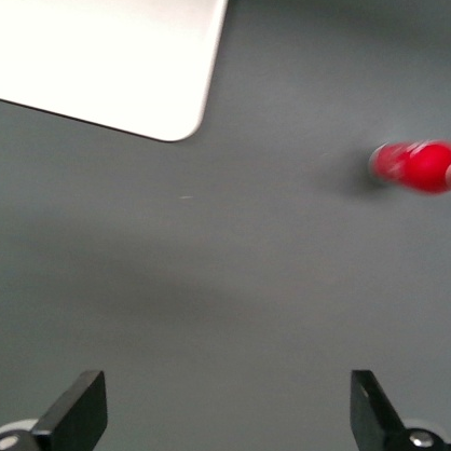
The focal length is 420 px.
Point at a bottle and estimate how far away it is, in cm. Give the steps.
Position in the image: (428, 166)
Edges: (434, 140), (434, 193)
Apparent size = 193 - 140 = 53 px
Actual size ~ 4.5 cm
Depth = focal length * actual size / apparent size = 420 * 4.5 / 53 = 35.7 cm
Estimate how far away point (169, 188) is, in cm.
48.0
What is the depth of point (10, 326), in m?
0.49
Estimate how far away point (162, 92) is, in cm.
45.8
